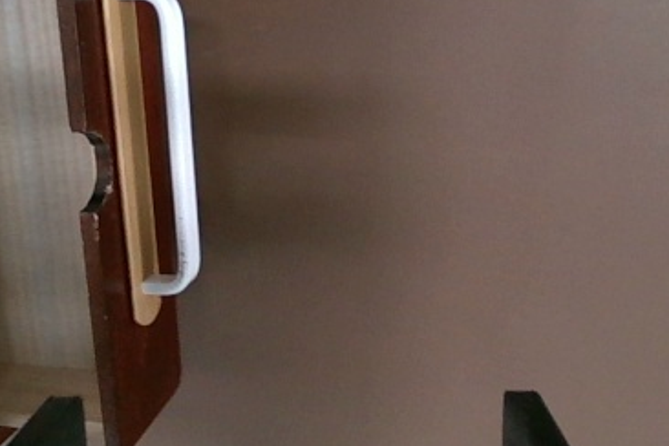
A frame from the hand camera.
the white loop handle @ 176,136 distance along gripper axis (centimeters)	20.5
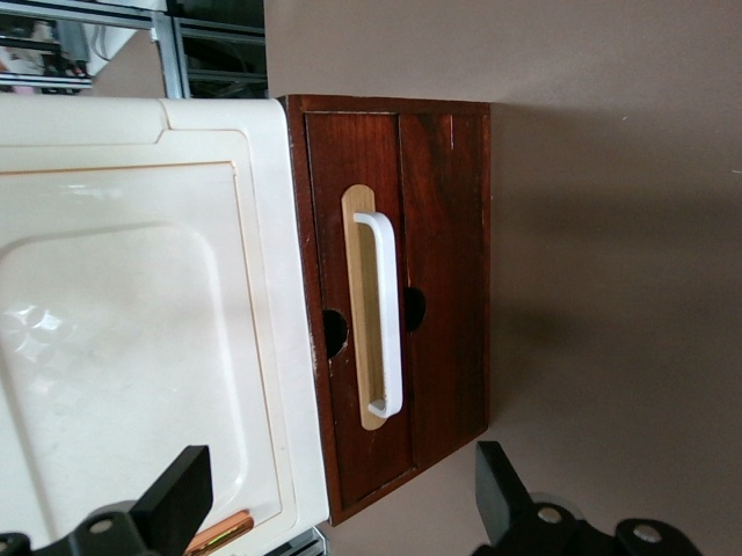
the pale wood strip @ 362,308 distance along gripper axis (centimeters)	19.2
